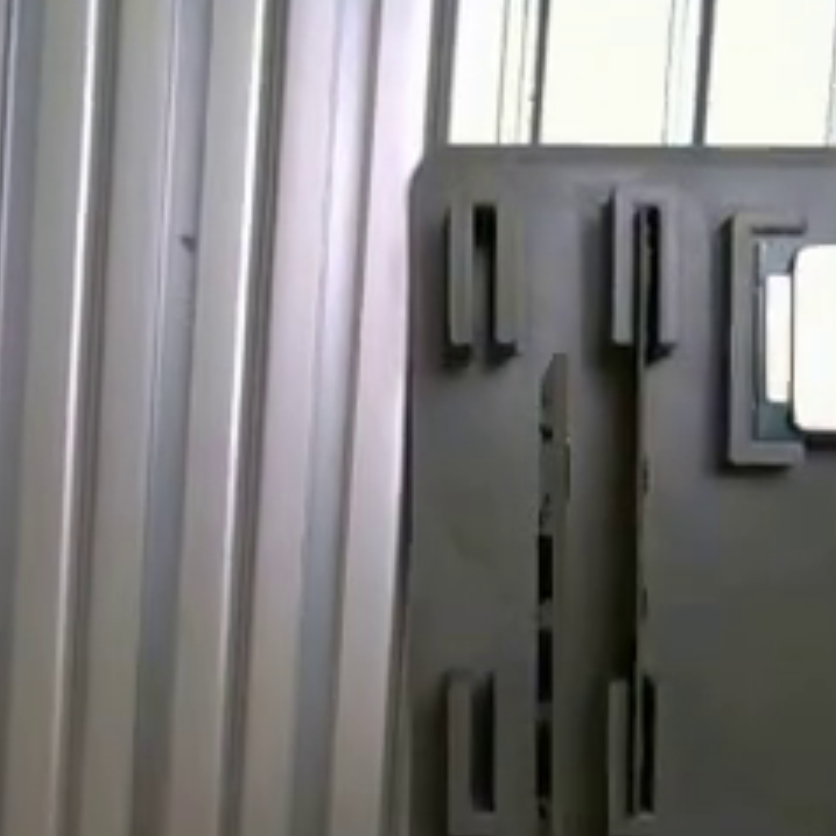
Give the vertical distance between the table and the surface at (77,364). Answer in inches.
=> approx. 0 inches
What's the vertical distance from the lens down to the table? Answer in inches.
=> approx. 13 inches
